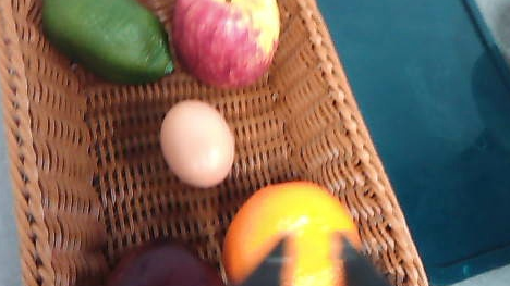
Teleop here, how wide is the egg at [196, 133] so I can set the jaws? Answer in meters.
Approximately 0.042 m.
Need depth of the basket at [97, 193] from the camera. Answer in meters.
Approximately 0.308 m.
